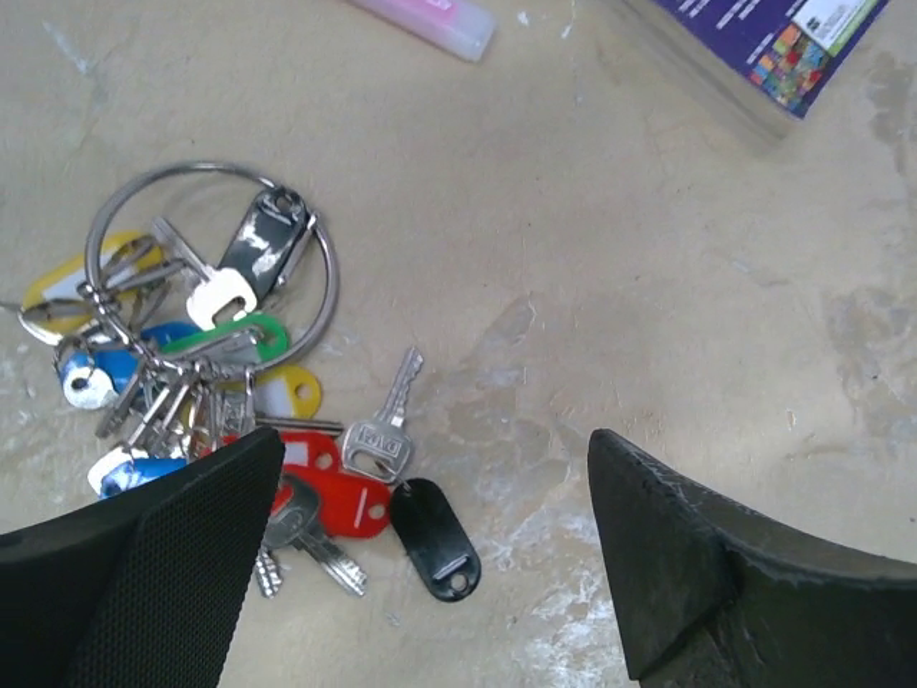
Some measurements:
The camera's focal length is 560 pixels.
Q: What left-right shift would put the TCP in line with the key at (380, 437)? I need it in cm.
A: Left by 2.4 cm
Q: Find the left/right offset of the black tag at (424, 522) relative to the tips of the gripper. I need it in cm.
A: Left by 0.7 cm
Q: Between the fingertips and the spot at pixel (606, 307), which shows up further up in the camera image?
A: The spot at pixel (606, 307)
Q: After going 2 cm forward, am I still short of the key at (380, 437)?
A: Yes
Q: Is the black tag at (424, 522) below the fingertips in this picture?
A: Yes
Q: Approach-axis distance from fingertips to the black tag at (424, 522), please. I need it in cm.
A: 1.0 cm
